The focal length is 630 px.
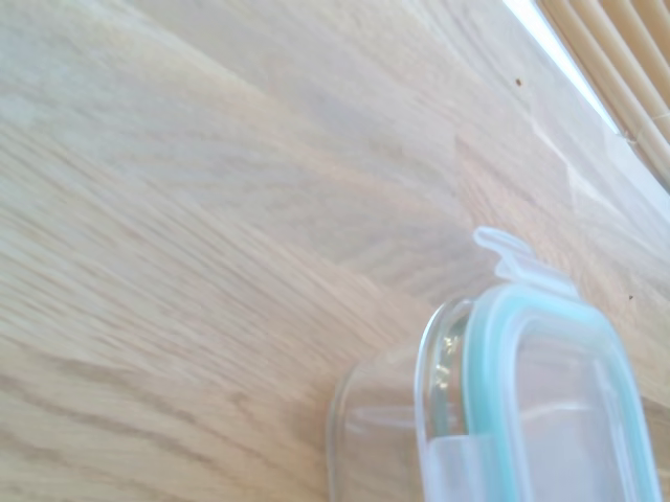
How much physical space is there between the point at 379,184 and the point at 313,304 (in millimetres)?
73

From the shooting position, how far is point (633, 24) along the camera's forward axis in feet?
1.734

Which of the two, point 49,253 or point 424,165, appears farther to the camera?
point 424,165

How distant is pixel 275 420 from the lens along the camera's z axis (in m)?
0.183

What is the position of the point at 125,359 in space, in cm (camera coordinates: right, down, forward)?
(-5.3, 2.5, 15.3)

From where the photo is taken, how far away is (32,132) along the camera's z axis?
150 millimetres

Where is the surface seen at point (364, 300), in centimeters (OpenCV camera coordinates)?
(0.8, 1.7, 23.2)

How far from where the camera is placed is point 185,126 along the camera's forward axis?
188mm

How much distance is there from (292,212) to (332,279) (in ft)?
0.091

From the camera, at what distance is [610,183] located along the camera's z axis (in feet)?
1.779

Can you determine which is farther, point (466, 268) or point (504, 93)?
point (504, 93)

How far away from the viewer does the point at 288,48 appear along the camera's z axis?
9.36 inches

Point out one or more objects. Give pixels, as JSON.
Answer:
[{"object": "food container", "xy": [381, 438]}, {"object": "lid", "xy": [544, 409]}]

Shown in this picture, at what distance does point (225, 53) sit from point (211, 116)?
2.7 centimetres

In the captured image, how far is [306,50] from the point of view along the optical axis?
247 millimetres

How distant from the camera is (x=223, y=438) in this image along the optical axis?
0.168m

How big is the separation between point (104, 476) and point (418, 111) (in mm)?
222

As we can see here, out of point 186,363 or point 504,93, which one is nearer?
point 186,363
